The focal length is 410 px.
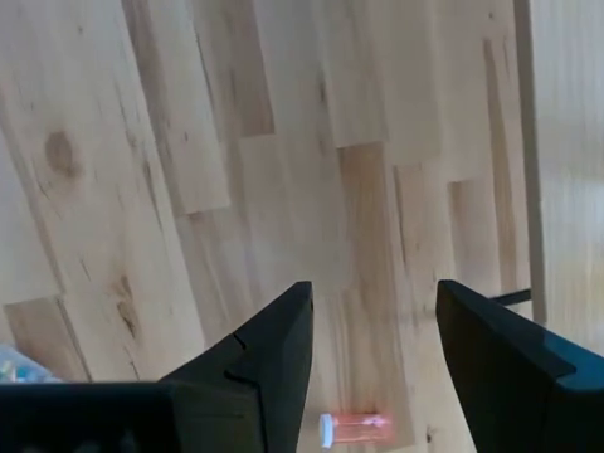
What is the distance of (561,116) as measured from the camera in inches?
7.28

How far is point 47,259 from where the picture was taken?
31.7 centimetres

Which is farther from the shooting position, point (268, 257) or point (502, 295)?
point (502, 295)

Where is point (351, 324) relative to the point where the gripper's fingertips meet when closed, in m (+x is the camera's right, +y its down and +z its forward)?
(0.022, 0.066, 0.245)

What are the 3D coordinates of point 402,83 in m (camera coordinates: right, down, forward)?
(0.080, -0.114, 0.319)

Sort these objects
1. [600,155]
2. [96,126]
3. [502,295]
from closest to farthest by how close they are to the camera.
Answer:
[600,155]
[96,126]
[502,295]

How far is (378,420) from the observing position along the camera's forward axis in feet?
1.221

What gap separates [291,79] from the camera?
0.311 m

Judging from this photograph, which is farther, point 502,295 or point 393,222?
point 502,295

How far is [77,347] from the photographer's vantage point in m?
0.331

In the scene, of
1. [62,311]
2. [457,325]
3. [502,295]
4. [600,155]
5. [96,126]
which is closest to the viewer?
[457,325]

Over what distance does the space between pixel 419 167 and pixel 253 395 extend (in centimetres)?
30.4

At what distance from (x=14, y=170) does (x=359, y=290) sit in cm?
27.1

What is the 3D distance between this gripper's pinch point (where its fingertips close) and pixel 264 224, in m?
0.228

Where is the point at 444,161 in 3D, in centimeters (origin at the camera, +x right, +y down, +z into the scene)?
(12.1, -5.5, 33.5)

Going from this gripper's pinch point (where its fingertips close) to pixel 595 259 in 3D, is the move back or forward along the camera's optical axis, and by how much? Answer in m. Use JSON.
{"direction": "forward", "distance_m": 0.094}

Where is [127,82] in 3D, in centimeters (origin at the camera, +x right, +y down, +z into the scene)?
(-12.3, -10.2, 30.1)

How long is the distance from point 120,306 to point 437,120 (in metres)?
0.293

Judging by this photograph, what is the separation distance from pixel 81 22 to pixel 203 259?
0.606 feet

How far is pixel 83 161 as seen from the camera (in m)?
0.308

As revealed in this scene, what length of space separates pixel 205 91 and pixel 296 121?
6.9cm

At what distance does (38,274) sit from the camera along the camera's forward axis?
319mm

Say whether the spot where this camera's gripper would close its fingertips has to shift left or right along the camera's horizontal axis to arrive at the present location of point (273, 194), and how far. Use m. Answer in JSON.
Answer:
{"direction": "left", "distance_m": 0.043}

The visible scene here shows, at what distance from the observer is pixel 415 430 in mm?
379

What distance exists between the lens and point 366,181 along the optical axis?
331mm

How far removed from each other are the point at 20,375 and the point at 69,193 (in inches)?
5.76
